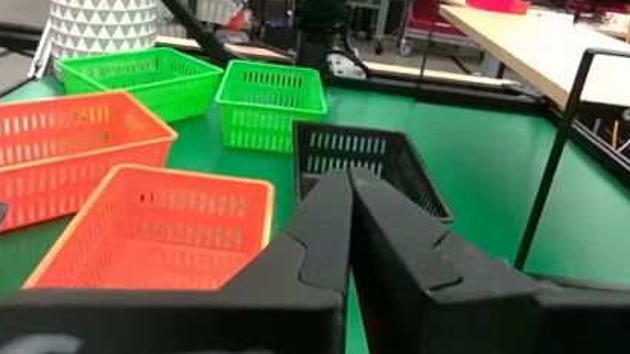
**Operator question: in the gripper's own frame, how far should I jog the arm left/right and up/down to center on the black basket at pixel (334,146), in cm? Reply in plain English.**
To center the black basket at pixel (334,146) on the tool axis, the gripper moves 2 cm right and 15 cm down.

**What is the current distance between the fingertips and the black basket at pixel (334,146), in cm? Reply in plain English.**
From the end effector fingertips to the black basket at pixel (334,146) it is 36 cm.

